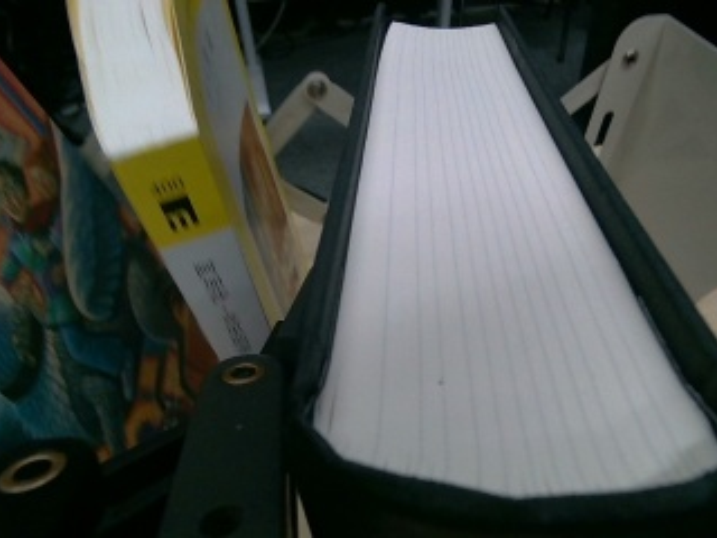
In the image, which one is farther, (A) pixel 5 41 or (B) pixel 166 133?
(A) pixel 5 41

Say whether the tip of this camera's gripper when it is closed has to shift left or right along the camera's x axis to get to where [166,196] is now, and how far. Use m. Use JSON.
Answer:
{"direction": "left", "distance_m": 0.053}

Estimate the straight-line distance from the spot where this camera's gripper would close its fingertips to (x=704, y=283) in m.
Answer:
0.198

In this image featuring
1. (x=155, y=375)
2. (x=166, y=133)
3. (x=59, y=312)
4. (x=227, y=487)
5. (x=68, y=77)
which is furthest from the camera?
(x=68, y=77)

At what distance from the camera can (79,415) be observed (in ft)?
0.568

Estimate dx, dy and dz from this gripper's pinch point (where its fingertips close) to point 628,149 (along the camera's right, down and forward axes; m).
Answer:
(0.144, -0.081, 0.169)

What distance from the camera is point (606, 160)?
300 millimetres

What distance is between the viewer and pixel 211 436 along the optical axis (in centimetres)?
6.2

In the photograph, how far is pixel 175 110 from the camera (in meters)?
0.085

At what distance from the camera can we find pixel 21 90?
20.0 centimetres

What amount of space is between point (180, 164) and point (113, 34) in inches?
1.36

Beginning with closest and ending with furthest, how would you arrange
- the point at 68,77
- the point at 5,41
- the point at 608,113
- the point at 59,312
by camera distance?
the point at 59,312 → the point at 608,113 → the point at 5,41 → the point at 68,77

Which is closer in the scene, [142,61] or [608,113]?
[142,61]

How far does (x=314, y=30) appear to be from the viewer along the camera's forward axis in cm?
208.0

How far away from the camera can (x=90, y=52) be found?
95 mm

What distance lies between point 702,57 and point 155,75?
0.808 ft

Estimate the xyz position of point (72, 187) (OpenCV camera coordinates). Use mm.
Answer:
(-119, -34, 214)

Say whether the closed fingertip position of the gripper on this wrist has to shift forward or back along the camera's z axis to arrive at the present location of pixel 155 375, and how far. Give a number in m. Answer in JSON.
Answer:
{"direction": "forward", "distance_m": 0.121}

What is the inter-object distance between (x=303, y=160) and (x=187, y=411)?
1.285 m

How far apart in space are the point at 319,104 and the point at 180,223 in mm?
171

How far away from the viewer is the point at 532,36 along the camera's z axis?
2.028 metres

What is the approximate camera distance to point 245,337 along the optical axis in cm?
9.5

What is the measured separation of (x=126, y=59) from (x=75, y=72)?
2.100 metres

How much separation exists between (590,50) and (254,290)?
164.1 centimetres

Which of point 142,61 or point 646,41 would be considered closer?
point 142,61

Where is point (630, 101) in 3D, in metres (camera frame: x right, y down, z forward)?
(0.158, -0.097, 0.268)

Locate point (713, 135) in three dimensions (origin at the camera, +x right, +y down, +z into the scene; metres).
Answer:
(0.169, -0.064, 0.215)
